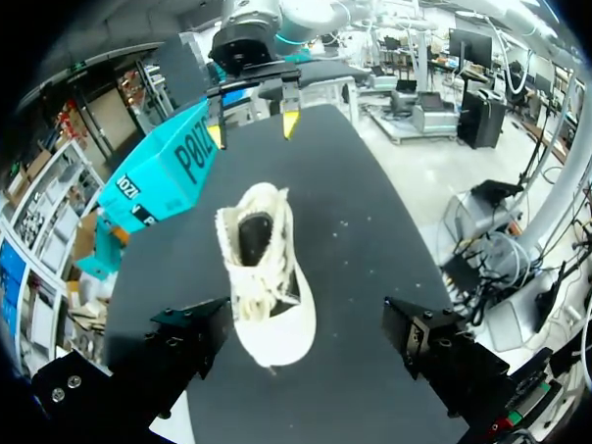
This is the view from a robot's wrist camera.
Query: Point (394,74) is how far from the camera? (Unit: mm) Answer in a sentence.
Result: Measured from the camera, point (394,74) is 2319 mm away.
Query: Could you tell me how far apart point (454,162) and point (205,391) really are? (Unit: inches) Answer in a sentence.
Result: A straight line from point (454,162) to point (205,391) would be 78.0 in long.
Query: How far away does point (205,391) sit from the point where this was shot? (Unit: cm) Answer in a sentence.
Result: Measured from the camera, point (205,391) is 18.8 cm away.
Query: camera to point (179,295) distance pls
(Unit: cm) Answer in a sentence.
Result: The estimated depth of point (179,295) from the camera is 29.8 cm.
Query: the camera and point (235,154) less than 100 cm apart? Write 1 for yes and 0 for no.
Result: 1
